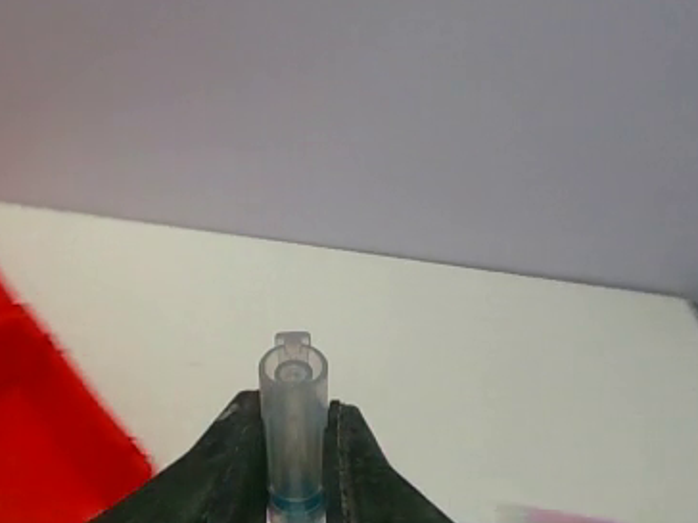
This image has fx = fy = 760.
In this picture, how far from the camera is the thin blue pen near (294, 520)? Answer in cm.
~13.9 cm
does point (217, 307) sit closer to the lens than point (436, 238) does
yes
Please tell me the depth of point (440, 286) as seen from the camera. Answer in cm.
~75.0 cm
In the actual world, the thin blue pen near (294, 520) is how far from point (440, 286)? Answer in cm.
~62.0 cm
